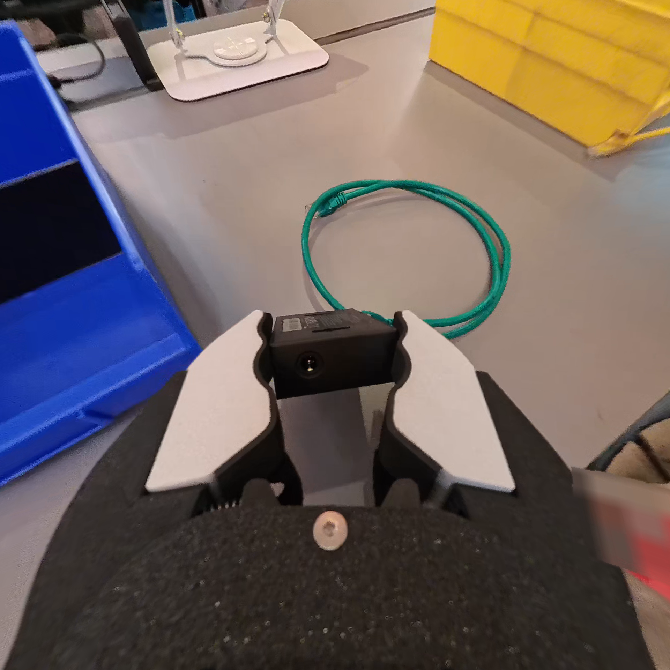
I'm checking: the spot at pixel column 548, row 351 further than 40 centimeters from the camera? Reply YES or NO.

NO.

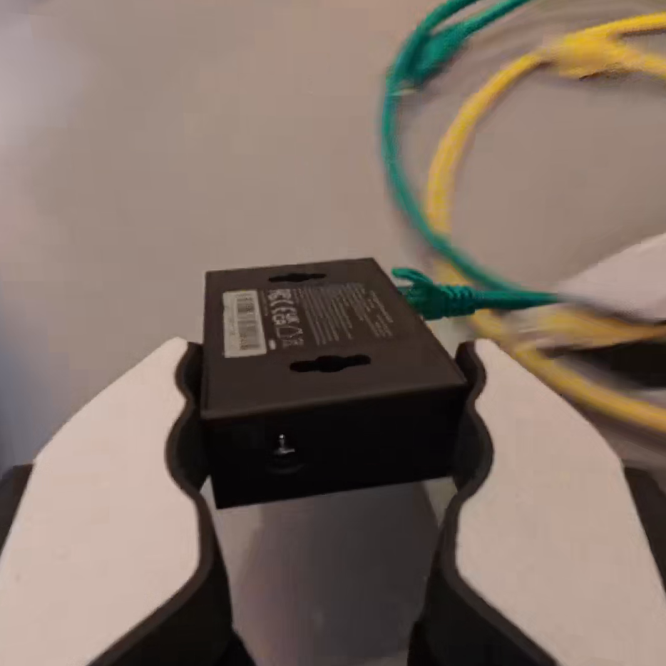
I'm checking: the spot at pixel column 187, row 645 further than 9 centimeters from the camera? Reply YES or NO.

NO.

